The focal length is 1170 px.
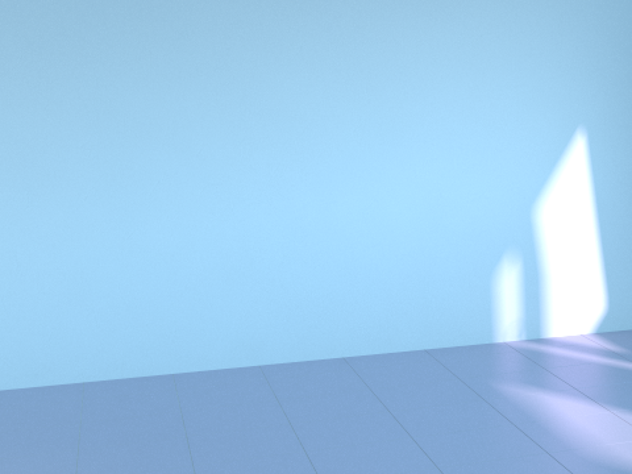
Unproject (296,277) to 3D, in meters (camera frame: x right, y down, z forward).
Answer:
(-0.08, 0.18, 5.37)

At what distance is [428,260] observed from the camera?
214 inches

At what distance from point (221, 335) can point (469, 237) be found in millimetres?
1231

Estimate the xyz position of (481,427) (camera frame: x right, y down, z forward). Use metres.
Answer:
(0.60, 0.70, 4.22)

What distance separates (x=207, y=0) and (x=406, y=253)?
1.43 metres

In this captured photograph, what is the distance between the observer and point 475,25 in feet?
17.9

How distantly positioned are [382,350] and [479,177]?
0.94 m

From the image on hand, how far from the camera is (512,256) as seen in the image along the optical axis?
18.0 ft

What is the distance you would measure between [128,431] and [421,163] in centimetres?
185

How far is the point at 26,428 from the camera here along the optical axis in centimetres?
465

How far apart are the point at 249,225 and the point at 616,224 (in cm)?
177

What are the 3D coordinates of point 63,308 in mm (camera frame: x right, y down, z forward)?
(-1103, 320, 5271)

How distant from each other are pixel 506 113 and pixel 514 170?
269 millimetres

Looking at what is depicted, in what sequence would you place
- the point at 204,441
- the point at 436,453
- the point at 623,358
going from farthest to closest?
1. the point at 623,358
2. the point at 204,441
3. the point at 436,453

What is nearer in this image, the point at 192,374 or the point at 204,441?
the point at 204,441

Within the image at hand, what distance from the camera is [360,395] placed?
4.77 meters

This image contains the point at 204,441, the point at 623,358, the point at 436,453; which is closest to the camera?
the point at 436,453

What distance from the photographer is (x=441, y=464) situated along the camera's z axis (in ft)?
12.7

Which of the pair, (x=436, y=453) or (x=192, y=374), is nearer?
(x=436, y=453)

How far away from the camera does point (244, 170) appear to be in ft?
17.3

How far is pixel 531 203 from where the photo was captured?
5.50 m

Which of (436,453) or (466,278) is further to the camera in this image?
(466,278)

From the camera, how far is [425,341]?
5.48 m
